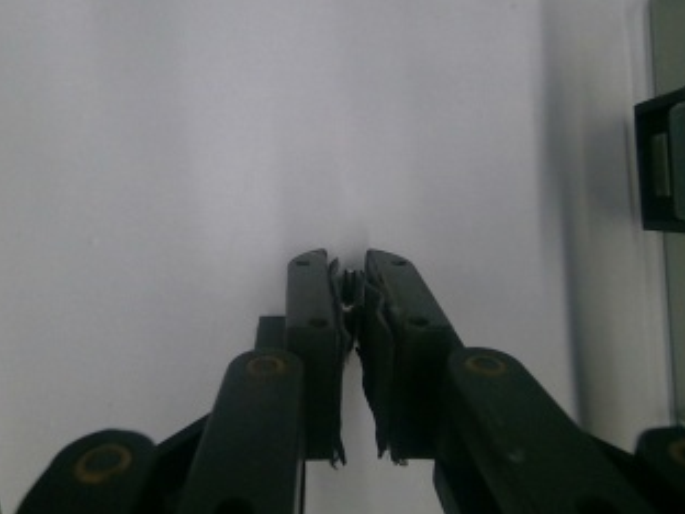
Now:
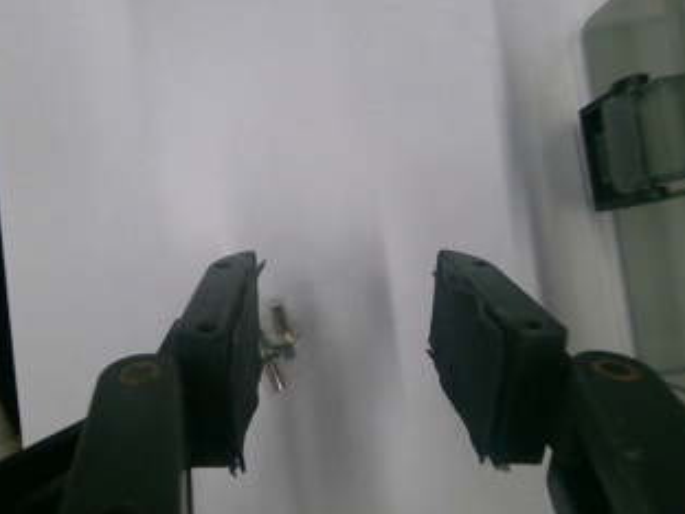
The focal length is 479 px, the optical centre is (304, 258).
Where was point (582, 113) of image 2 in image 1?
[639, 109]
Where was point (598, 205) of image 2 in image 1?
[646, 222]
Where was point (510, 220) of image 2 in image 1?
[539, 233]
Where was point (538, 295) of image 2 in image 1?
[565, 318]
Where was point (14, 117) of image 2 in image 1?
out of view
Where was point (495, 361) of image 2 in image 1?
on the gripper
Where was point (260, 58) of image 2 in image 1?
[247, 31]
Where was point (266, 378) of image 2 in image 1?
hidden
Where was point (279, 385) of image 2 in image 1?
hidden
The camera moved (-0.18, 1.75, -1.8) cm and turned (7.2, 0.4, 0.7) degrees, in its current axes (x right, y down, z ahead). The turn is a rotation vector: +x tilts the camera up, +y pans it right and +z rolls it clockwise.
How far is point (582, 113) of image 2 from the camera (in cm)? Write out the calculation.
Same point in image 1: (639, 109)
Lens distortion: small
Without the rotation = (639, 109) rotated by (-7.2, -0.4, -0.7) degrees = (623, 170)
Shift in y = 170 - 113 = 57 px
Pixels from centre = 170 - 258 = -88 px
Depth = (focal length · move down - pixels from centre · move ahead) / shift = (479 · 1.75 - (-88) · (-1.8)) / 57 = (838.25 - 158.4) / 57 = 679.85 / 57 = 11.9 cm
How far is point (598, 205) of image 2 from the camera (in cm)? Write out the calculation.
Same point in image 1: (646, 222)
Lens distortion: small
Without the rotation = (646, 222) rotated by (-7.2, -0.4, -0.7) degrees = (640, 278)
Shift in y = 278 - 205 = 73 px
Pixels from centre = 278 - 258 = 20 px
Depth = (focal length · move down - pixels from centre · move ahead) / shift = (479 · 1.75 - 20 · (-1.8)) / 73 = (838.25 - (-36)) / 73 = 874.25 / 73 = 12.0 cm
